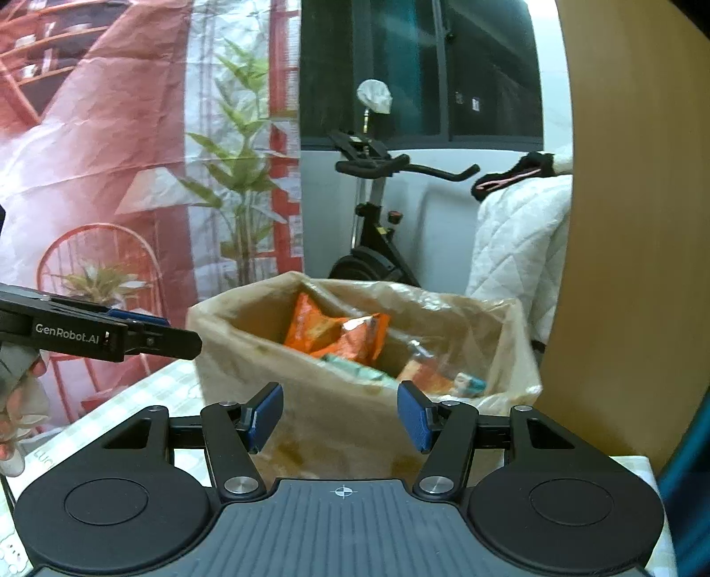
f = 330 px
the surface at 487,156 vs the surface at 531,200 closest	the surface at 531,200
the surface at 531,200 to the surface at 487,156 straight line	59.2cm
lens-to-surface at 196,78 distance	76.8cm
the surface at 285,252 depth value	115.3cm
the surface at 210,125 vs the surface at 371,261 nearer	the surface at 210,125
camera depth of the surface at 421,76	138.8cm
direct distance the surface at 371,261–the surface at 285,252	33.9cm
